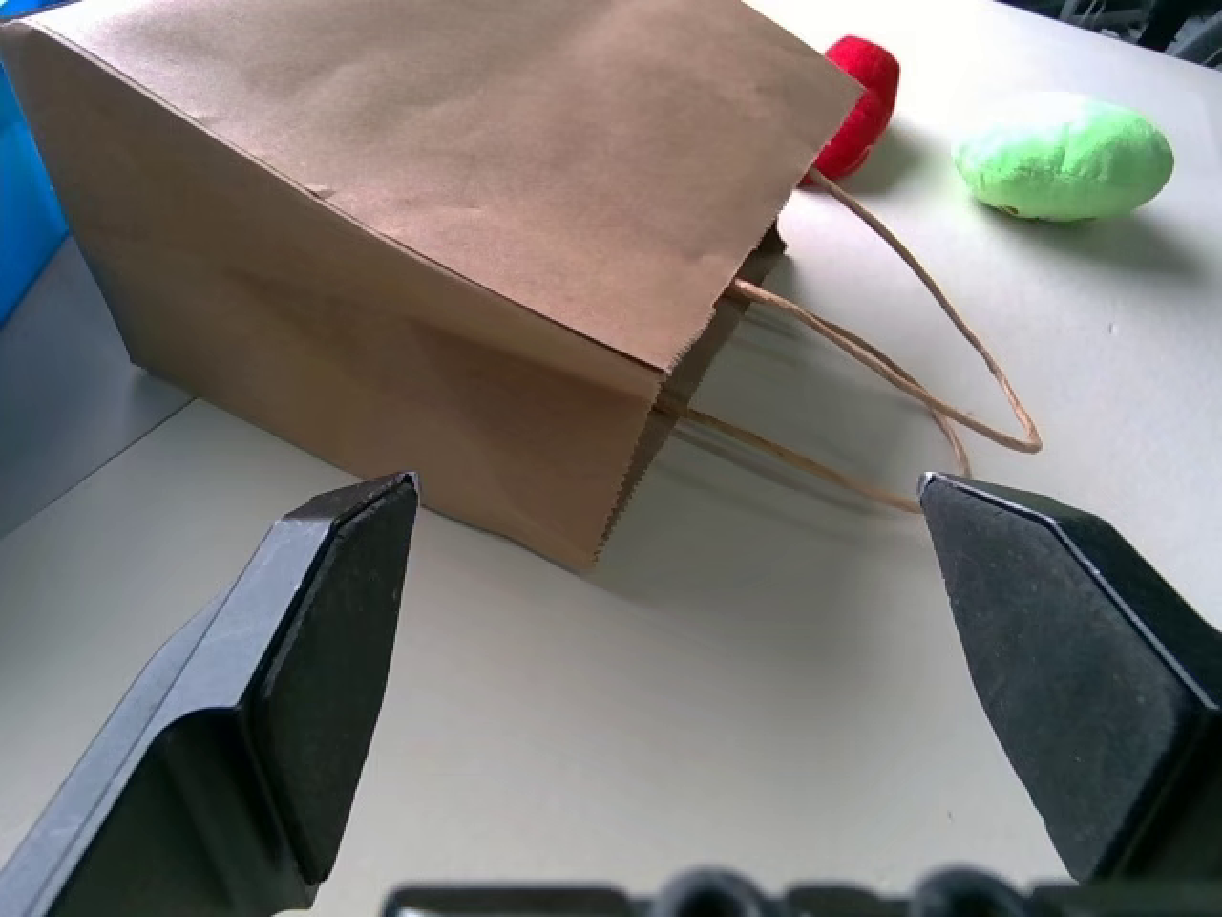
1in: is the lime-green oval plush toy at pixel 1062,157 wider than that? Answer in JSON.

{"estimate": true}

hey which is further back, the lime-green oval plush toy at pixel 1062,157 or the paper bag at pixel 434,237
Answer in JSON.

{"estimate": "lime-green oval plush toy"}

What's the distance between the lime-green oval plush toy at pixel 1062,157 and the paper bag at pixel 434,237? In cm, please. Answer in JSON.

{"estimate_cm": 31.7}

